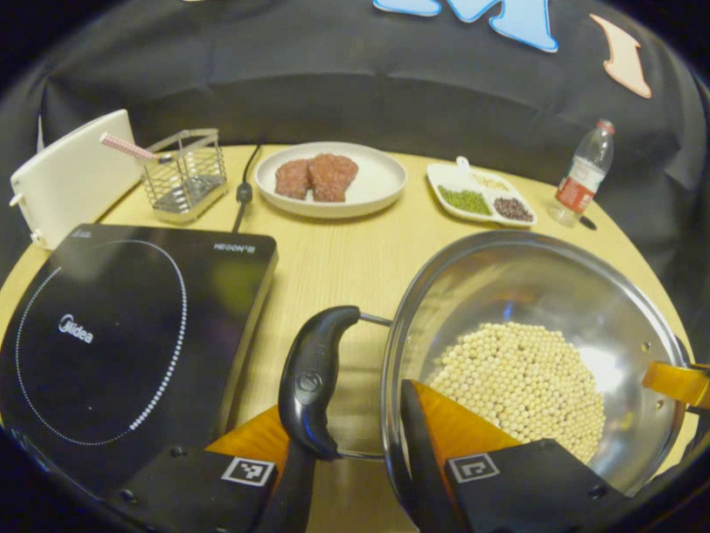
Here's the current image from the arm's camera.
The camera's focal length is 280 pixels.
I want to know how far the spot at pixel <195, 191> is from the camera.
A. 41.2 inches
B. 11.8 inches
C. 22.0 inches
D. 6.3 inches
B. 11.8 inches

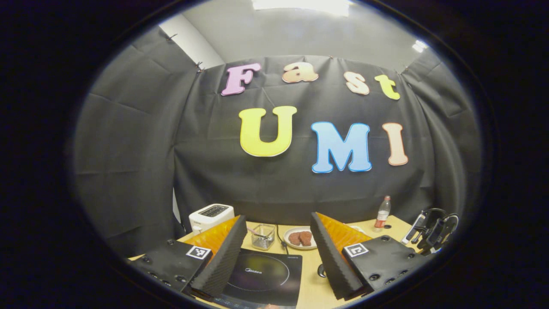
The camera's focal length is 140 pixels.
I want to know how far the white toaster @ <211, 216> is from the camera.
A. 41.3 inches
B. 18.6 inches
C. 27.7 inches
B. 18.6 inches

